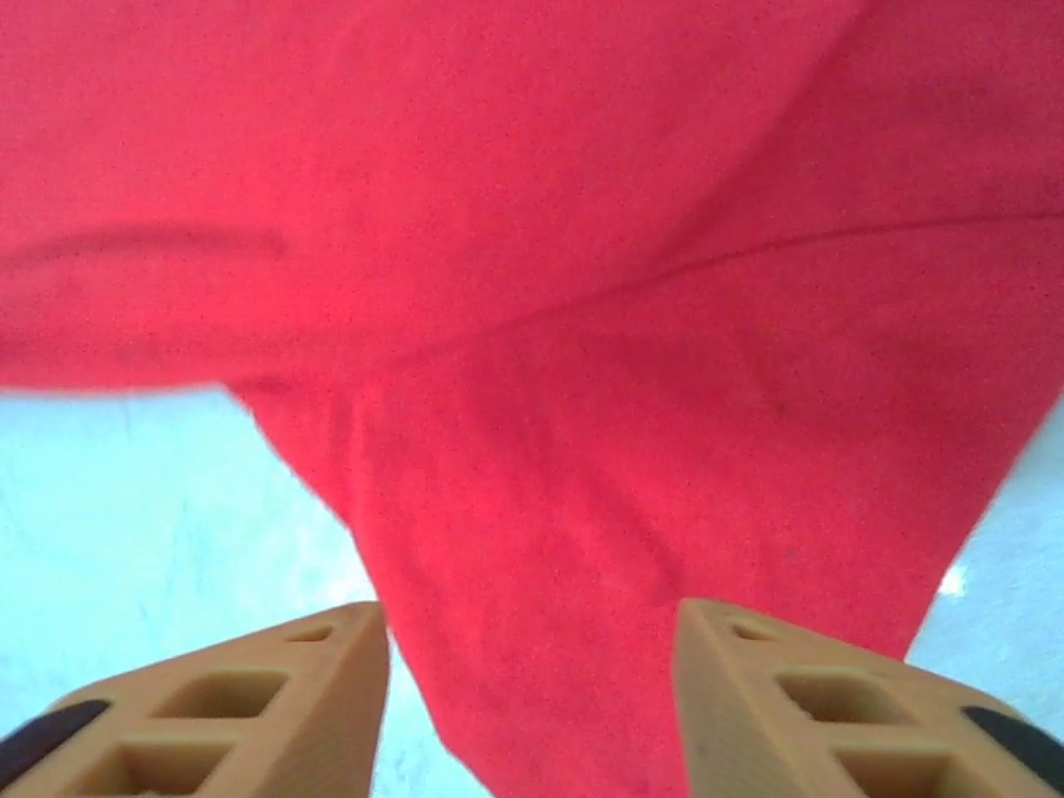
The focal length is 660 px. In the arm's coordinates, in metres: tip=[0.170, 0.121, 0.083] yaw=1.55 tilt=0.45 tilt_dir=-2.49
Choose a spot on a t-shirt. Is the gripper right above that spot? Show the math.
T-shirt: at (549, 333)
Going straight down, the gripper lands at: (618, 496)
Gap right in the picture ~ -0.018 m
Gap up in the picture ~ 0.041 m
Picture right, in the arm's axes = (cos(yaw), sin(yaw)) = (cos(1.55), sin(1.55)) = (0.021, 1.000)
Picture up, in the arm's axes = (-sin(yaw), cos(yaw)) = (-1.000, 0.021)
Move = gap right * picture right + gap up * picture up = -0.018 * (0.021, 1.000) + 0.041 * (-1.000, 0.021) = (-0.041, -0.017) m
New position = tip + move = (0.170, 0.121) + (-0.041, -0.017) = (0.129, 0.104) m
Distance to move = sqrt((-0.041)**2 + (-0.017)**2) = 0.044 m
Lined up (within 0.02 m)? 0.044 >= 0.02, so no
